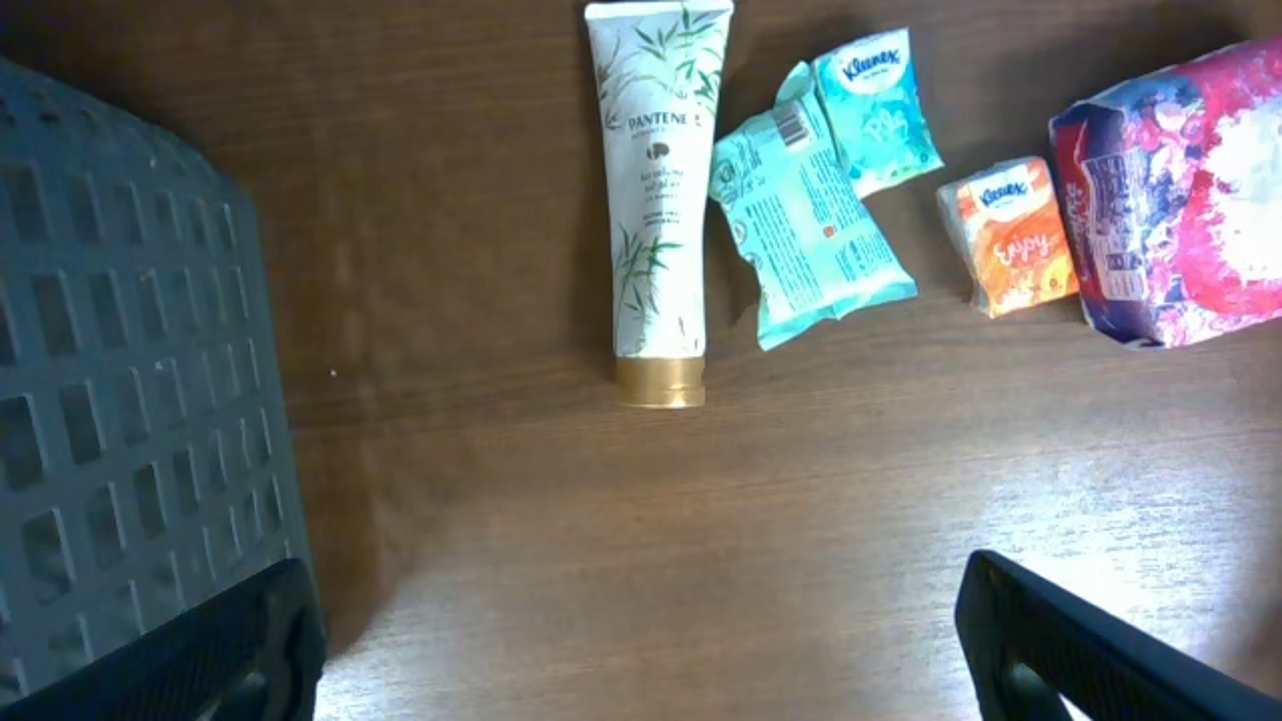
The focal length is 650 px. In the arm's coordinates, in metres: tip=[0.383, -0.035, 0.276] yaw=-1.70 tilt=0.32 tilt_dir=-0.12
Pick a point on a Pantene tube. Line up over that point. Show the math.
Pantene tube: at (656, 39)
Going straight down, the gripper lands at: (642, 367)
Offset right in the picture ≈ 0.005 m
Offset up in the picture ≈ 0.166 m
Picture right, in the arm's axes = (cos(yaw), sin(yaw)) = (cos(-1.70), sin(-1.70)) = (-0.129, -0.992)
Picture up, in the arm's axes = (-sin(yaw), cos(yaw)) = (0.992, -0.129)
Move = offset right * picture right + offset up * picture up = 0.005 * (-0.129, -0.992) + 0.166 * (0.992, -0.129) = (0.164, -0.026) m
New position = tip + move = (0.383, -0.035) + (0.164, -0.026) = (0.547, -0.061) m
Length of the move = sqrt(0.164^2 + (-0.026)^2) = 0.166 m
Lined up already (within 0.02 m)? 0.166 >= 0.02, so no
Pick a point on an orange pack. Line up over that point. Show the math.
Orange pack: at (998, 207)
Going straight down, the gripper lands at: (642, 367)
Offset right in the picture ≈ 0.185 m
Offset up in the picture ≈ 0.084 m
Picture right, in the arm's axes = (cos(yaw), sin(yaw)) = (cos(-1.70), sin(-1.70)) = (-0.129, -0.992)
Picture up, in the arm's axes = (-sin(yaw), cos(yaw)) = (0.992, -0.129)
Move = offset right * picture right + offset up * picture up = 0.185 * (-0.129, -0.992) + 0.084 * (0.992, -0.129) = (0.059, -0.194) m
New position = tip + move = (0.383, -0.035) + (0.059, -0.194) = (0.442, -0.229) m
Length of the move = sqrt(0.059^2 + (-0.194)^2) = 0.203 m
Lined up already (within 0.02 m)? 0.203 >= 0.02, so no
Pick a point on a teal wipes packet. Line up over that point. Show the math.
Teal wipes packet: at (812, 247)
Going straight down, the gripper lands at: (642, 367)
Offset right in the picture ≈ 0.085 m
Offset up in the picture ≈ 0.061 m
Picture right, in the arm's axes = (cos(yaw), sin(yaw)) = (cos(-1.70), sin(-1.70)) = (-0.129, -0.992)
Picture up, in the arm's axes = (-sin(yaw), cos(yaw)) = (0.992, -0.129)
Move = offset right * picture right + offset up * picture up = 0.085 * (-0.129, -0.992) + 0.061 * (0.992, -0.129) = (0.050, -0.092) m
New position = tip + move = (0.383, -0.035) + (0.050, -0.092) = (0.433, -0.127) m
Length of the move = sqrt(0.050^2 + (-0.092)^2) = 0.105 m
Lined up already (within 0.02 m)? 0.105 >= 0.02, so no
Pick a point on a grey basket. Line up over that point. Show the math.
Grey basket: at (149, 481)
Going straight down, the gripper lands at: (642, 367)
Offset right in the picture ≈ -0.185 m
Offset up in the picture ≈ -0.033 m
Picture right, in the arm's axes = (cos(yaw), sin(yaw)) = (cos(-1.70), sin(-1.70)) = (-0.129, -0.992)
Picture up, in the arm's axes = (-sin(yaw), cos(yaw)) = (0.992, -0.129)
Move = offset right * picture right + offset up * picture up = -0.185 * (-0.129, -0.992) + (-0.033) * (0.992, -0.129) = (-0.009, 0.188) m
New position = tip + move = (0.383, -0.035) + (-0.009, 0.188) = (0.374, 0.153) m
Length of the move = sqrt((-0.009)^2 + 0.188^2) = 0.188 m
Lined up already (within 0.02 m)? 0.188 >= 0.02, so no
